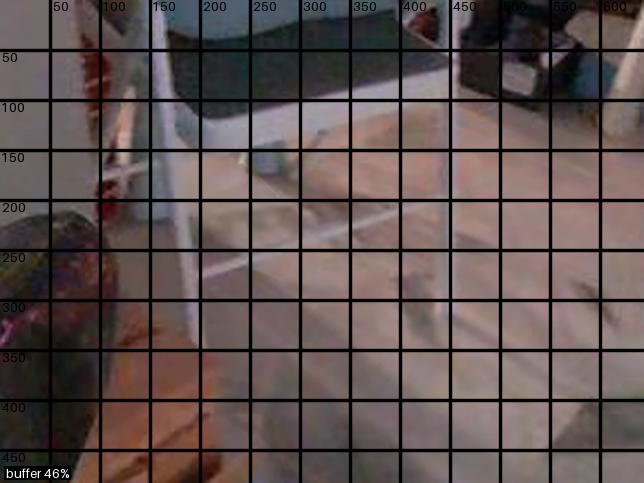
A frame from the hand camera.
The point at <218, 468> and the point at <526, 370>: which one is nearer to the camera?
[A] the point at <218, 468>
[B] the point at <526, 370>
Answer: [A] the point at <218, 468>
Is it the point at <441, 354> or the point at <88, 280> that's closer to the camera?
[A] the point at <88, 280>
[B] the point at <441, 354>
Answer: [A] the point at <88, 280>
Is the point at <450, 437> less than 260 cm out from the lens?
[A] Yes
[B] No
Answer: [A] Yes
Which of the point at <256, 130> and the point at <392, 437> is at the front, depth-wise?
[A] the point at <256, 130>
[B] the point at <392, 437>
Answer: [A] the point at <256, 130>
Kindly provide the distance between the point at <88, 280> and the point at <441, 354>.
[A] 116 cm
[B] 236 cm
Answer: [A] 116 cm
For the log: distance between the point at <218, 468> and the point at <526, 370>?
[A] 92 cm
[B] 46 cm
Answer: [B] 46 cm
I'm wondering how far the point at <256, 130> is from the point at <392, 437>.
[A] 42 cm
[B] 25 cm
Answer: [A] 42 cm
